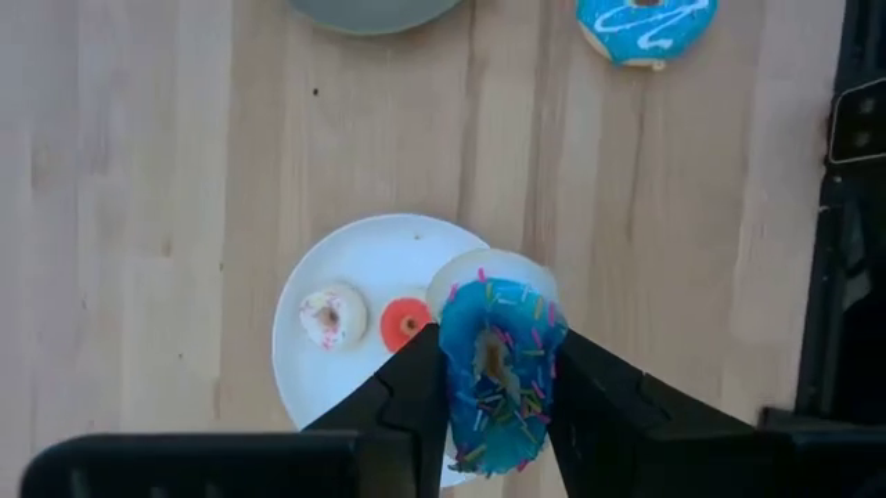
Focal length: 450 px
1. In a straight line, how far is the white plate at (332, 263) from the fingertips (cm)?
23.6 cm
2. Please find the distance between the small blue sprinkled donut at (496, 374) and the gripper's fingertips. [cm]
2.1 cm
3. What's the camera depth reading for the whitish-pink donut at (332, 317) (cm)?
32.5 cm
4. What lateral offset do the fingertips have to make up to be aligned with the whitish-pink donut at (332, 317) (cm)?
9.3 cm left
